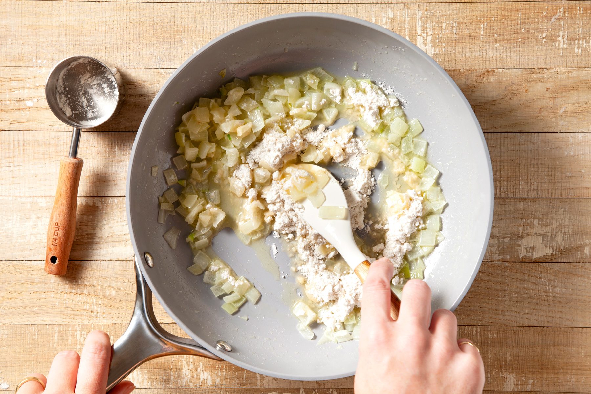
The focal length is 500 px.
- Estimate the distance from the camera to the white silicone spatula. Answer in inches.
- 15.2 in
